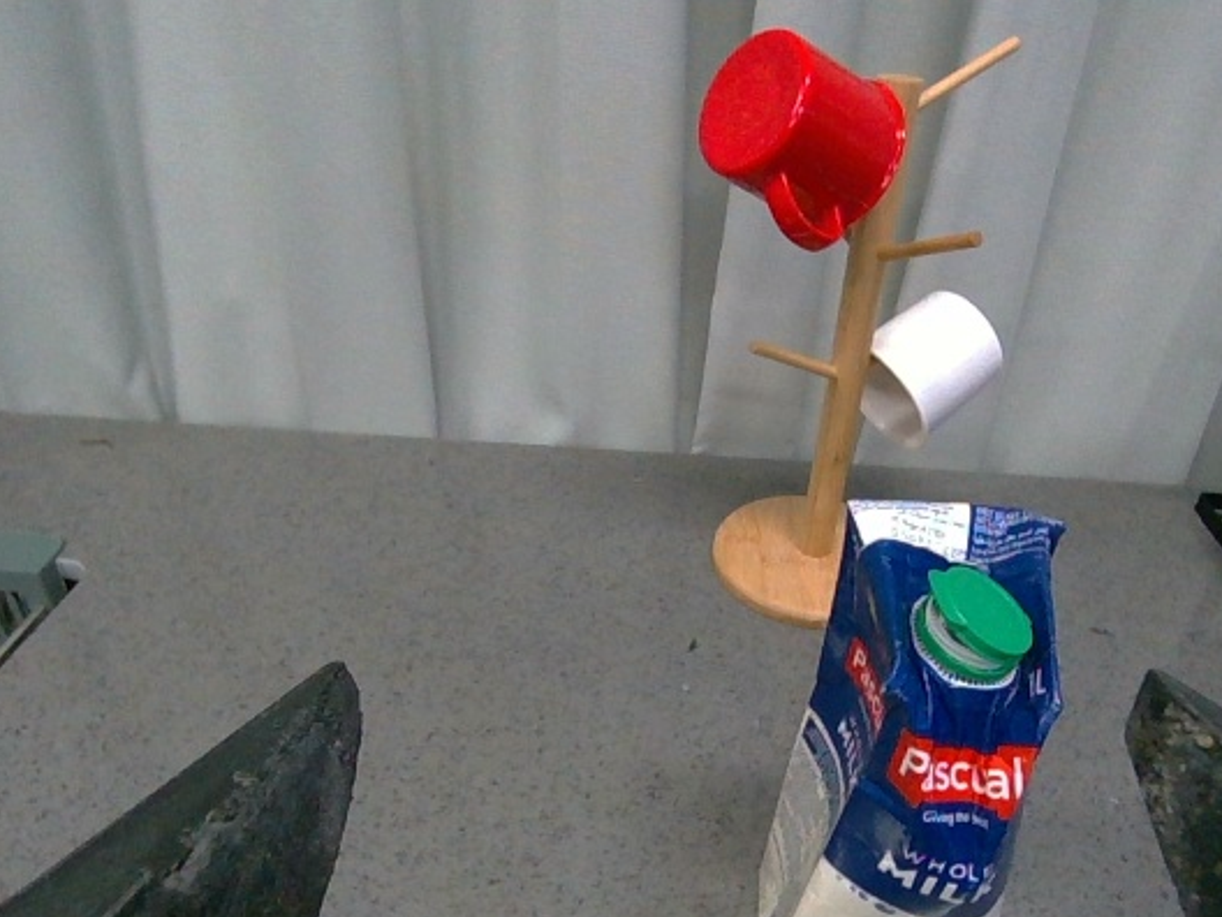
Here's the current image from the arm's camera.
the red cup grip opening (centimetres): 9.1
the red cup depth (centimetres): 38.7
